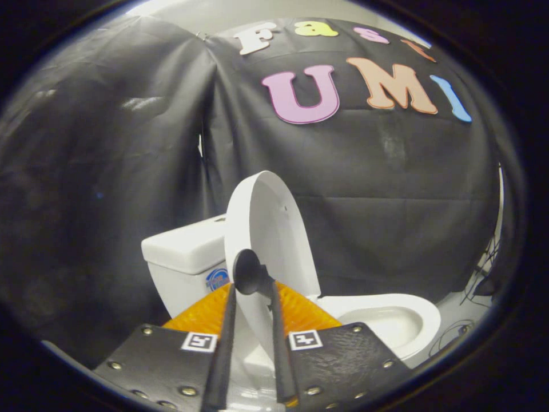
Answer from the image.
Prompt: How far is the spot at 283,168 from where the picture was taken? [centimeters] Reply in plain English.
Response: The z-distance from the camera to the spot at 283,168 is 74.7cm.

Prompt: What depth does the camera see the spot at 384,212 at? [centimeters] Reply in plain English.
Response: Relative to the camera, the spot at 384,212 sits at a depth of 63.6cm.

Prompt: Estimate depth: the spot at 324,113. [centimeters] Reply in plain English.
Response: The camera is separated from the spot at 324,113 by 65.0cm.

Prompt: How far does the camera sit from the spot at 257,127? [centimeters] Reply in plain English.
Response: The spot at 257,127 sits 75.0cm from the camera.

Prompt: How far does the camera sit from the spot at 394,270? [centimeters] Reply in plain English.
Response: The z-distance from the camera to the spot at 394,270 is 63.7cm.

Prompt: Of the two, the spot at 337,127 and the spot at 111,175, which one is farther back? Reply in plain English.
Response: Of the spot at 337,127 and the spot at 111,175, the one sitting further away is the spot at 337,127.

